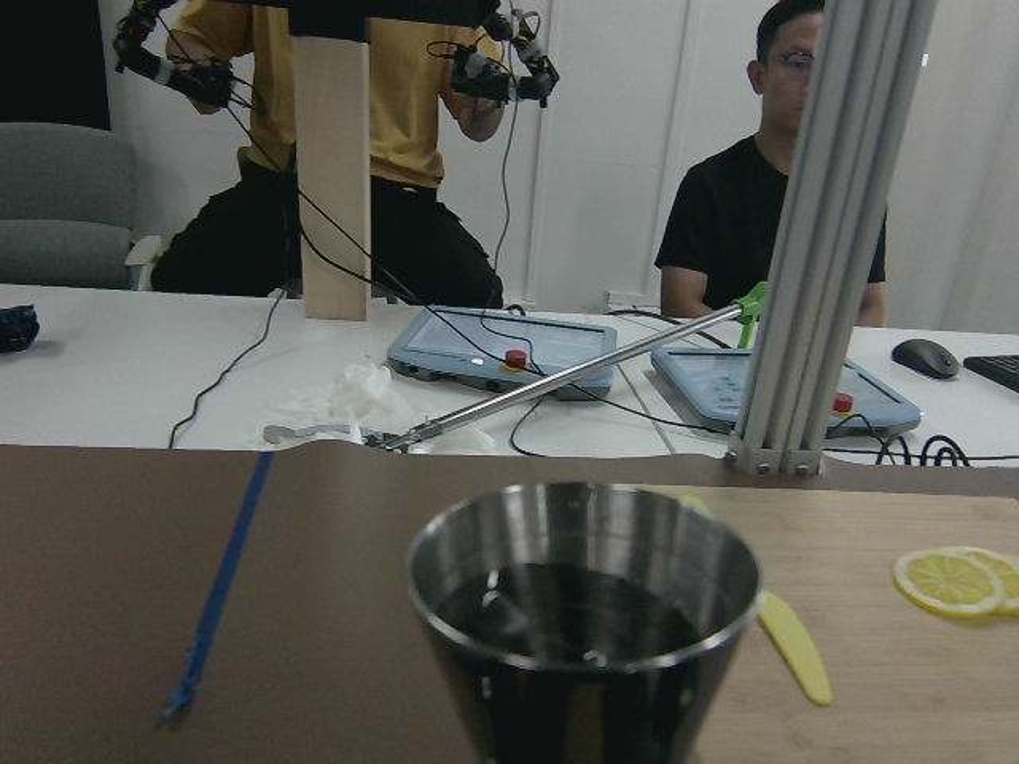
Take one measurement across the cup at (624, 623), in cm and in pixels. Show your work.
True size ≈ 7.0 cm
Edges: (424, 623), (749, 623)
Size in pixels = 749 - 424 = 325 px
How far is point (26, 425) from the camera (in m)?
0.765
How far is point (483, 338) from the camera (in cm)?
104.0
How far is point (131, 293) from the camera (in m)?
1.166
